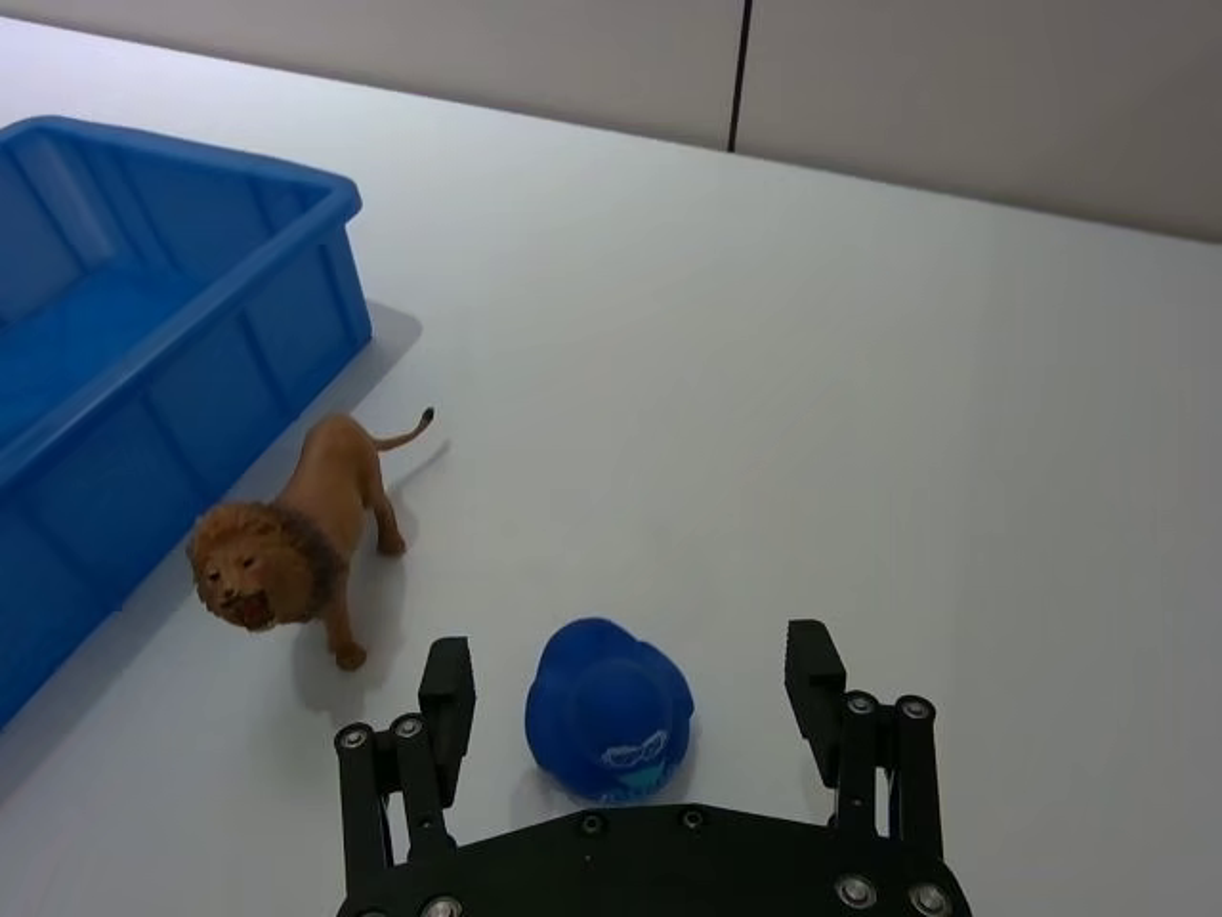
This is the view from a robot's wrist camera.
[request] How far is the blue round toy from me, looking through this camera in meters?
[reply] 0.190m
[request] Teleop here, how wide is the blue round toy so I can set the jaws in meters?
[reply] 0.046m
